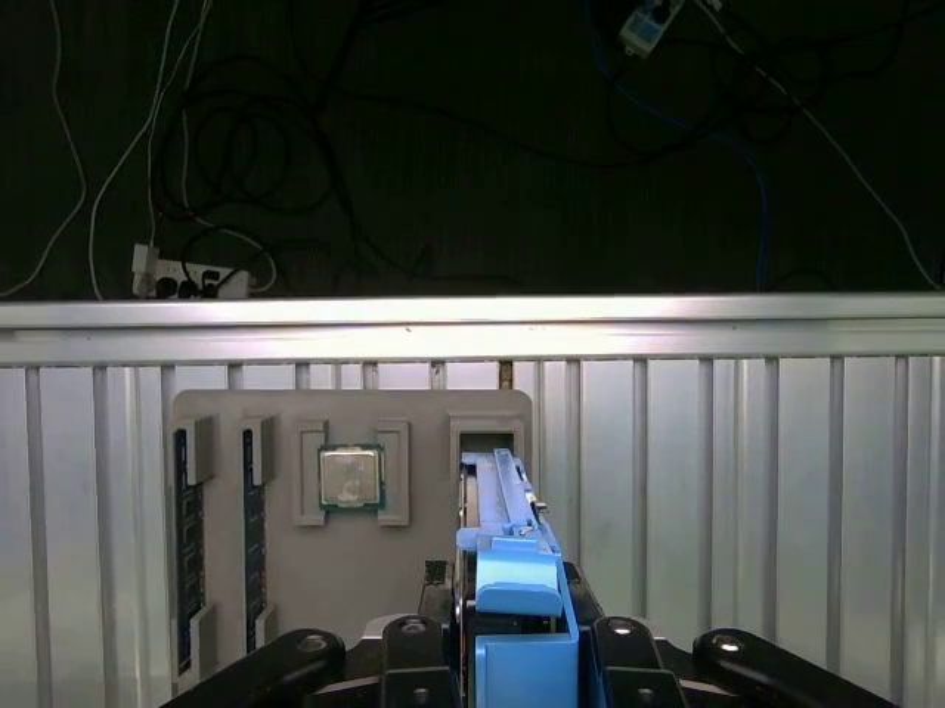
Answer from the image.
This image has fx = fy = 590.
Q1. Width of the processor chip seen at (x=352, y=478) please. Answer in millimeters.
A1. 35 millimeters

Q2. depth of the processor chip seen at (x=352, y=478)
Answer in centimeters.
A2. 32.5 centimeters

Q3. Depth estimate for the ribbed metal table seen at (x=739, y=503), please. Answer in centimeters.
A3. 35.1 centimeters

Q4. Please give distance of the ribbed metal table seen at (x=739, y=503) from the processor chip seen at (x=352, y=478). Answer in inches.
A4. 9.1 inches

